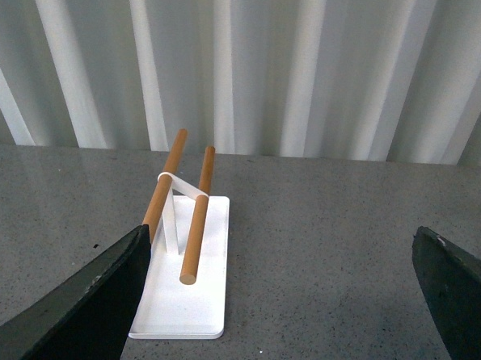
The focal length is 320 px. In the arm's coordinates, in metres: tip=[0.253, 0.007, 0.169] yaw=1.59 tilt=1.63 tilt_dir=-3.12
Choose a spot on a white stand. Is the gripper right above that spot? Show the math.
White stand: pixel (175, 309)
Where the gripper would land: below the image
Offset right in the image ≈ -0.089 m
Offset up in the image ≈ 0.184 m
Image right, in the arm's axes = (cos(yaw), sin(yaw)) = (cos(1.59), sin(1.59)) = (-0.019, 1.000)
Image up, in the arm's axes = (-sin(yaw), cos(yaw)) = (-1.000, -0.019)
Move = offset right · image right + offset up · image up = -0.089 · (-0.019, 1.000) + 0.184 · (-1.000, -0.019) = (-0.182, -0.092) m
New position = tip + move = (0.253, 0.007) + (-0.182, -0.092) = (0.071, -0.085) m
Length of the move = √((-0.182)² + (-0.092)²) = 0.204 m
Lined up (within 0.02 m)? 0.204 ≥ 0.02, so no
